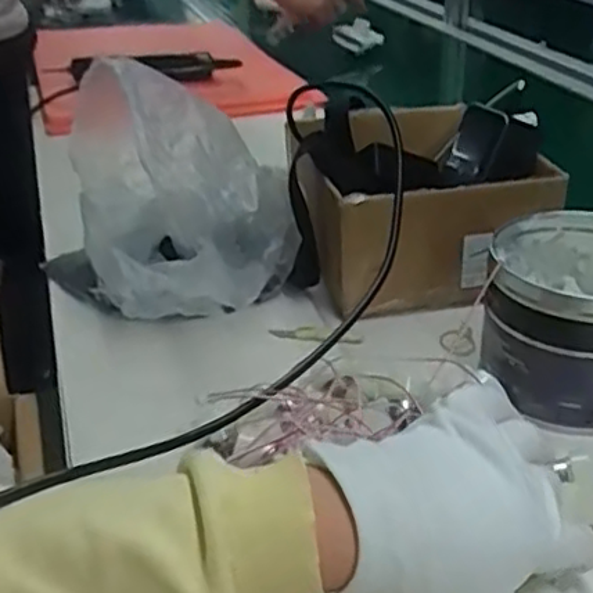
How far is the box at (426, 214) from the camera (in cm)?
69.4
